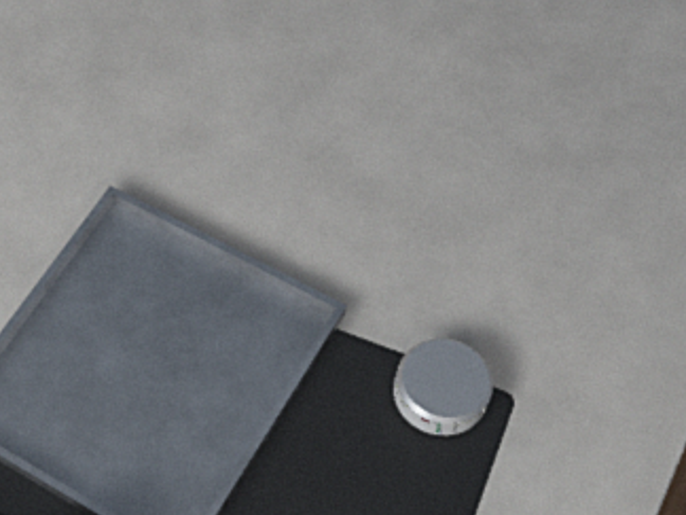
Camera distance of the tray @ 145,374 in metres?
The depth of the tray @ 145,374 is 1.21m.
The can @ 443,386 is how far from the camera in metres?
From where the picture was taken, the can @ 443,386 is about 1.20m away.
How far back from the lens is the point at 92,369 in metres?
In camera coordinates, the point at 92,369 has a depth of 1.21m.
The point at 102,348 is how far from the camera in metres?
The distance from the camera to the point at 102,348 is 1.22m.
